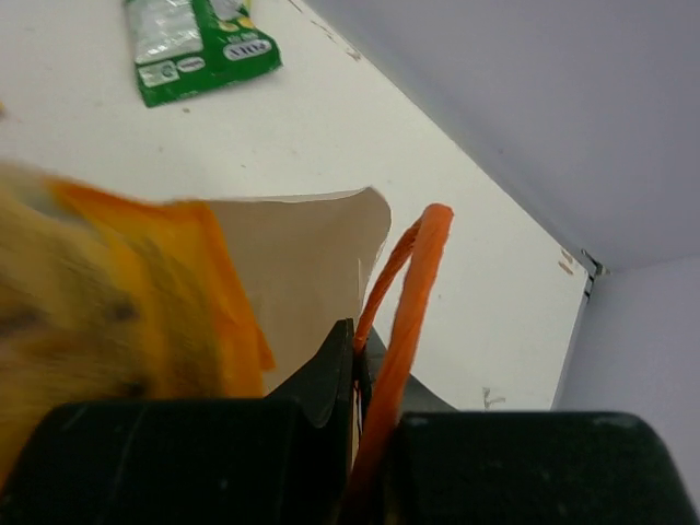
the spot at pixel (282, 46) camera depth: 0.460 m
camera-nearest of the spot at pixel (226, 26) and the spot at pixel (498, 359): the spot at pixel (226, 26)
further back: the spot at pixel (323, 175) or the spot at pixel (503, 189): the spot at pixel (503, 189)
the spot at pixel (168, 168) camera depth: 0.377 m
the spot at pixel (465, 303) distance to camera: 0.504 m
